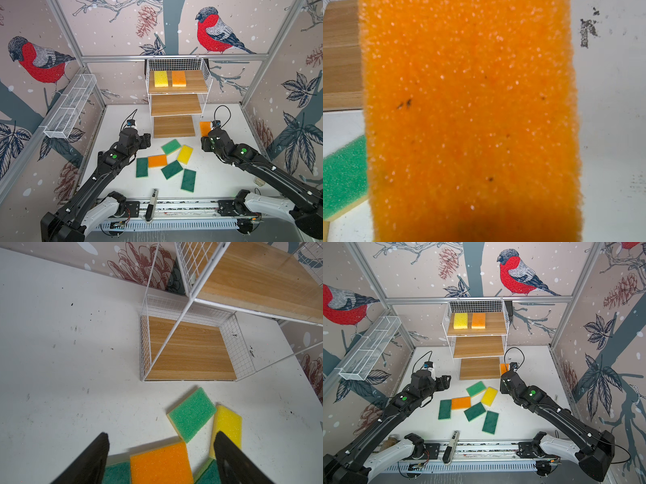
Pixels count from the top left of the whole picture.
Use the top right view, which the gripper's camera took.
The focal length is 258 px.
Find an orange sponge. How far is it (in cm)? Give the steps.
Position in the image: (469, 115)
Edge pixels: (367, 157), (578, 147)
Size in the image = sqrt((578 - 367)^2 + (157 - 147)^2) = 211 px
True size: about 6.6 cm
Depth = focal length * true size / size in the image = 258 * 6.6 / 211 = 8.1 cm
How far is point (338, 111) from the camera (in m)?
0.372
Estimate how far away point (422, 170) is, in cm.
7.9
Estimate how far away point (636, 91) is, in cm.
32.9
